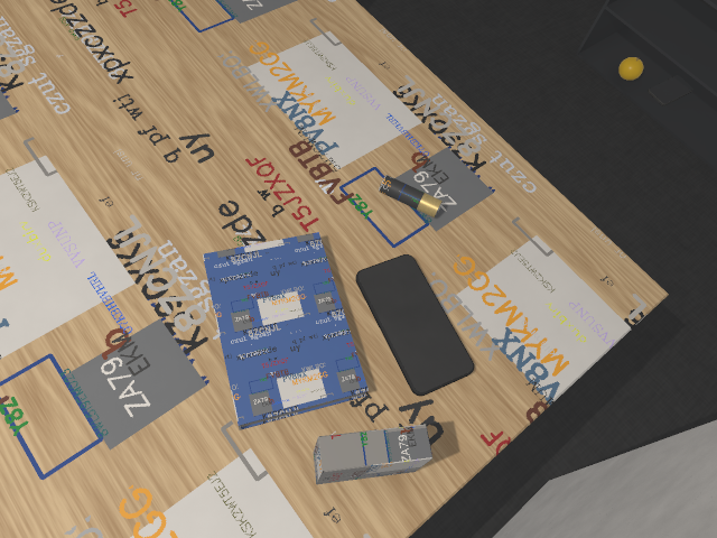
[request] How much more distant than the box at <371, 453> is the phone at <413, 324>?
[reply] About 4.9 in.
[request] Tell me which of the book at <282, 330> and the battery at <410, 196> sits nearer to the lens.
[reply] The book.
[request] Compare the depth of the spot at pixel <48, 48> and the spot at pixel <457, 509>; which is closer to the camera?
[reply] The spot at pixel <48, 48>.
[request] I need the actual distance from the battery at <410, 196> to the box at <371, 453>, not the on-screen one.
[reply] About 11.7 in.
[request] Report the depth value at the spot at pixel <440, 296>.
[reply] About 23.9 in.
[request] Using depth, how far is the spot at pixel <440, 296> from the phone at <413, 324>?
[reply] About 2.0 in.
